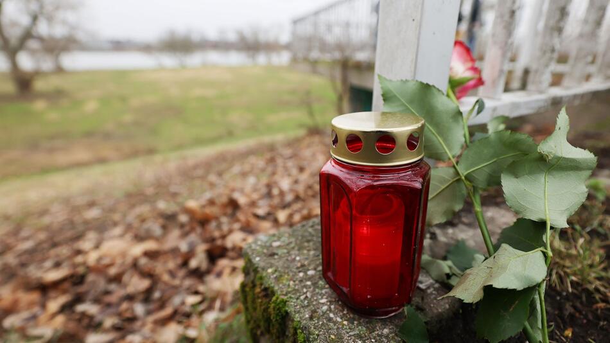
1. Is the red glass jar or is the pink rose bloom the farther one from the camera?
the pink rose bloom
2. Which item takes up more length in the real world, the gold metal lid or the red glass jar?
the red glass jar
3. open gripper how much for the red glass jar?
6.4 cm
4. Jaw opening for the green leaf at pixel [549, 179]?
4.6 cm
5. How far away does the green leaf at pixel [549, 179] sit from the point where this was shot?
22.2 cm
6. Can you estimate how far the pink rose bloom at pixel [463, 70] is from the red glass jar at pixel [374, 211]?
16.4 cm
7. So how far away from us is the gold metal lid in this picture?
19.9 cm
